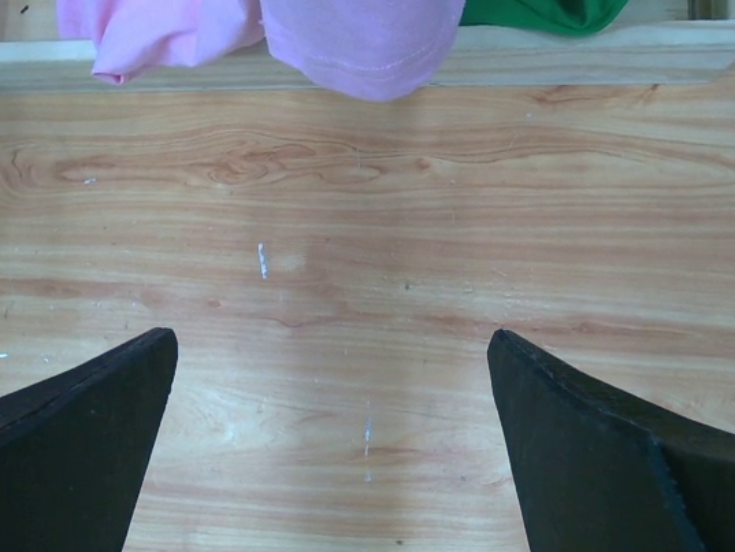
The difference in camera distance, the spot at (x=459, y=155) minus the spot at (x=596, y=432), is 0.298 meters.
Measured from the camera, the farther of the spot at (x=23, y=540) and the spot at (x=403, y=323) is the spot at (x=403, y=323).
The nearer to the camera, of the spot at (x=126, y=6) and the spot at (x=605, y=478), is the spot at (x=605, y=478).
